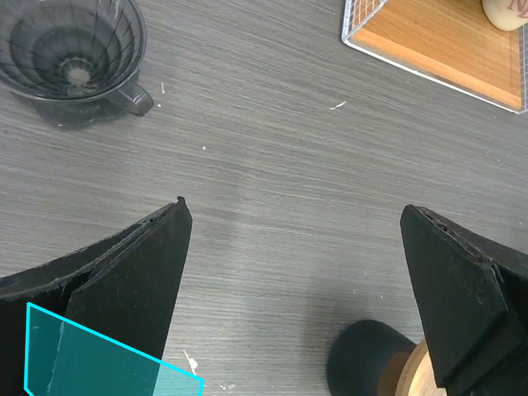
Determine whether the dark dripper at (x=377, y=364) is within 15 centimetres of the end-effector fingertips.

No.

